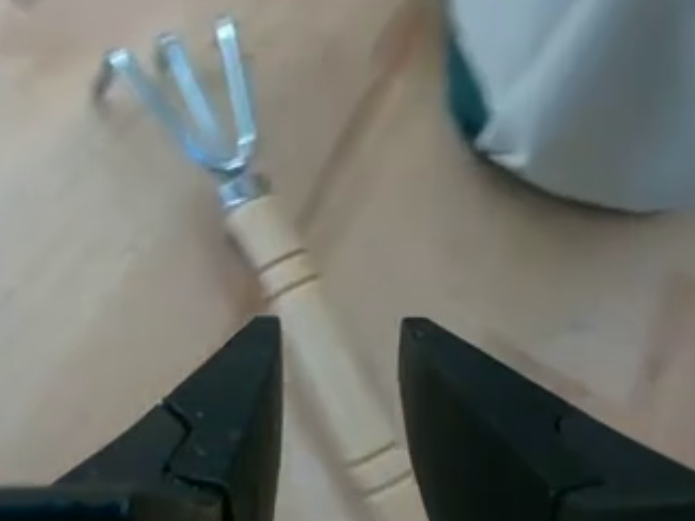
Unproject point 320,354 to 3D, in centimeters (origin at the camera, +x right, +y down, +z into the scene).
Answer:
(-0.7, 2.2, 16.2)

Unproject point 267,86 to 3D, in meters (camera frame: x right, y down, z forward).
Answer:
(-0.025, -0.054, 0.212)

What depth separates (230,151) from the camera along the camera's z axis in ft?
0.635

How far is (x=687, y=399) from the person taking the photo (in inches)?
7.88

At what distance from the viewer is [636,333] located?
205 mm

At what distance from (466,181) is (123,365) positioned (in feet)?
0.370

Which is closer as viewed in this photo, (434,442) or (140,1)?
(434,442)

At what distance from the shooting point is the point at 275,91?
0.694ft

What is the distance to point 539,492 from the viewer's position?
0.064 meters

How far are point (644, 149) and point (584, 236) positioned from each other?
46 mm

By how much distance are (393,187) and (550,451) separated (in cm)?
14.5

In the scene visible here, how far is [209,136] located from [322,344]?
72 millimetres

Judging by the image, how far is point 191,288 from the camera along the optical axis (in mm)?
182

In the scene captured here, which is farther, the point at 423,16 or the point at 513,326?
the point at 423,16

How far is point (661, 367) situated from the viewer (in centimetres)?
20.2

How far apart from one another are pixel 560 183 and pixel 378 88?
64mm

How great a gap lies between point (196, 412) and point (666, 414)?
16.2 cm

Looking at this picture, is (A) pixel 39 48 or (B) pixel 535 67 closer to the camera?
(B) pixel 535 67

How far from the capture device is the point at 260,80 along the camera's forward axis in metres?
0.212

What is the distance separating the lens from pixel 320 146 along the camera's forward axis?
20.7 centimetres

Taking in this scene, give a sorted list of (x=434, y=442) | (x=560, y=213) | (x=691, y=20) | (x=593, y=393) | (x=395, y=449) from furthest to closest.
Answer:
(x=560, y=213)
(x=593, y=393)
(x=395, y=449)
(x=691, y=20)
(x=434, y=442)

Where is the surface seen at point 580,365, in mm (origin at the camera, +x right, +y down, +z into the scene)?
(63, 28, 197)

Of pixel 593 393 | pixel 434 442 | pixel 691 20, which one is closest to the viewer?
pixel 434 442
